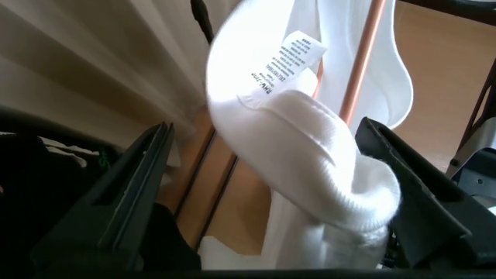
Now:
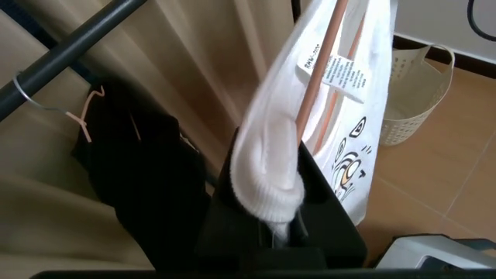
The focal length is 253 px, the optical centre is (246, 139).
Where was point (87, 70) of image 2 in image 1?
out of view
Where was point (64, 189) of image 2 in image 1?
out of view
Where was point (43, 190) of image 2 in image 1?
out of view
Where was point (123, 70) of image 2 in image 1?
out of view
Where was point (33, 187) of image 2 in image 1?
out of view
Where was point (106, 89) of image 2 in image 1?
out of view
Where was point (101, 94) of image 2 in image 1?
out of view
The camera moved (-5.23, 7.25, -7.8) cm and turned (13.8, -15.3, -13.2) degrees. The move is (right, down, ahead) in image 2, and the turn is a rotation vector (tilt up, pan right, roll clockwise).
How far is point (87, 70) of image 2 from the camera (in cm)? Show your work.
Same point in image 1: out of view, so can't triangulate
Estimated depth ≈ 46.5 cm
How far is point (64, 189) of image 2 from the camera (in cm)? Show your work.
Same point in image 1: out of view, so can't triangulate
Estimated depth ≈ 56.8 cm
